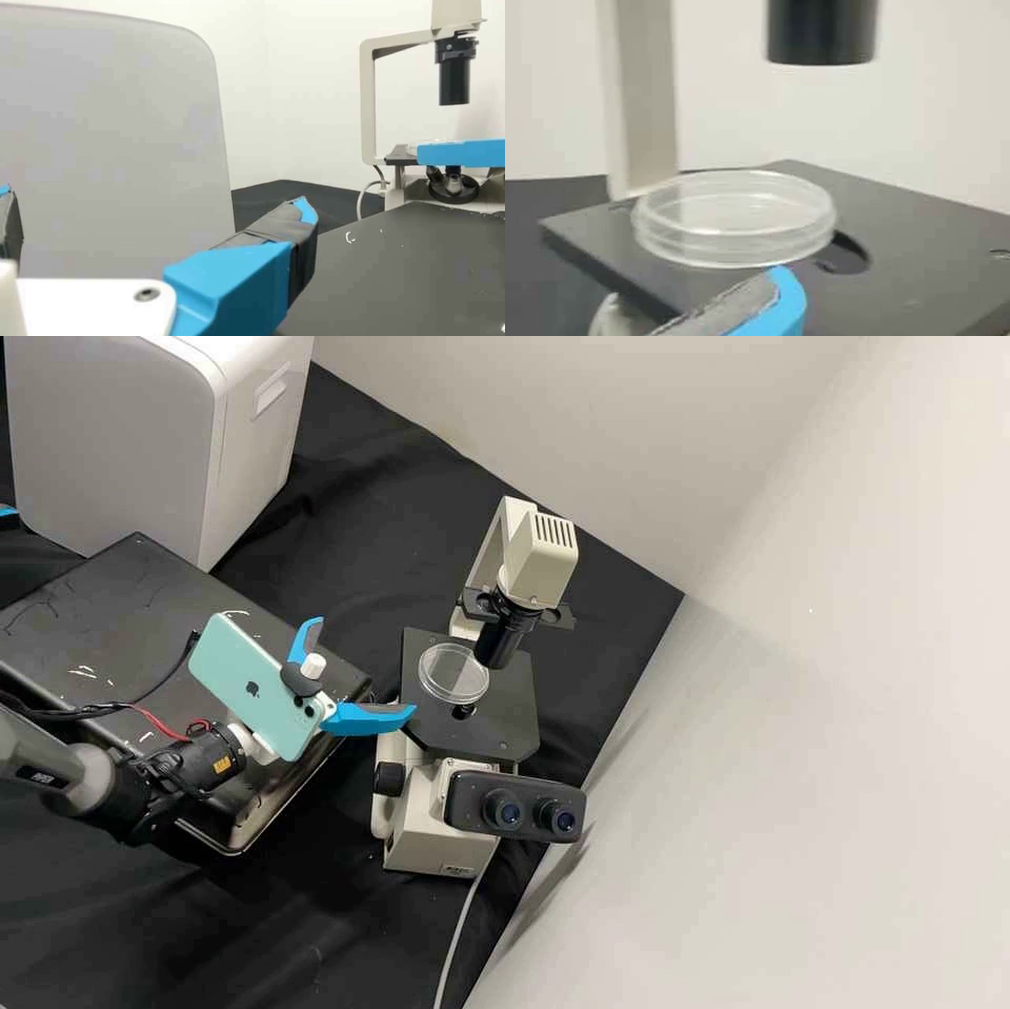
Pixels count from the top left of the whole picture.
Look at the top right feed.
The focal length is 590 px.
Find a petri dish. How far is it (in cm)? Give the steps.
Position in the image: (734, 214)
Endpoints: (630, 219), (836, 219)
Span in the image = 836 − 630 = 206 px
Actual span ≈ 9.4 cm
Distance from the camera = focal length × actual span / span in the image = 590 × 9.4 / 206 = 26.9 cm
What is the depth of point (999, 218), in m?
0.278
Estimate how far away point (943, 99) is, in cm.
74.3
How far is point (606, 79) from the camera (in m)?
0.343
